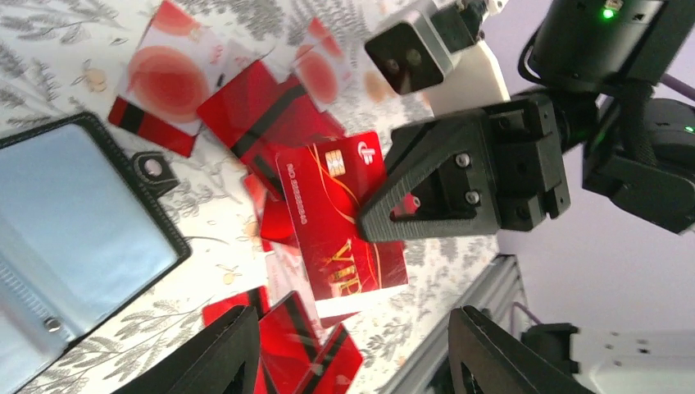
1. What horizontal direction, left or right, takes the card holder at (93, 242) to the red VIP card at (331, 171) in this picture?
Right.
2. To move toward the red VIP card at (331, 171), should the gripper go up or down in the image?
Up.
